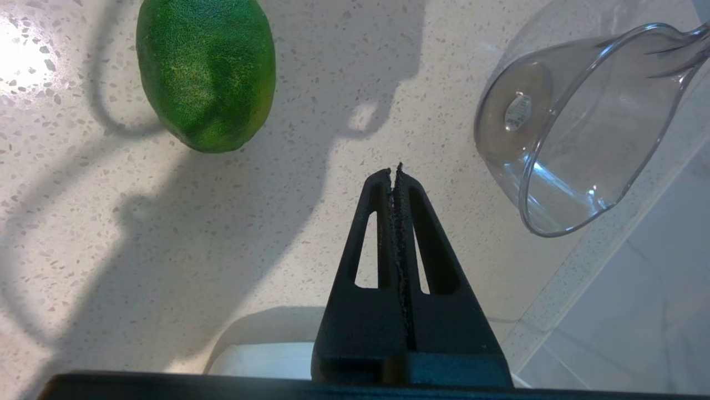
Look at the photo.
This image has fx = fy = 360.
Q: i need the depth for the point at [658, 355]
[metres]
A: 0.471
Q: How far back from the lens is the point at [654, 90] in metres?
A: 0.282
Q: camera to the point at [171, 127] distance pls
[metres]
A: 0.167
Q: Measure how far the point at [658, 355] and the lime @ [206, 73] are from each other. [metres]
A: 0.622
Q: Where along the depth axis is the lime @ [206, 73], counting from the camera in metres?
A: 0.152
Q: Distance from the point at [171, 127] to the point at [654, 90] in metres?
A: 0.347
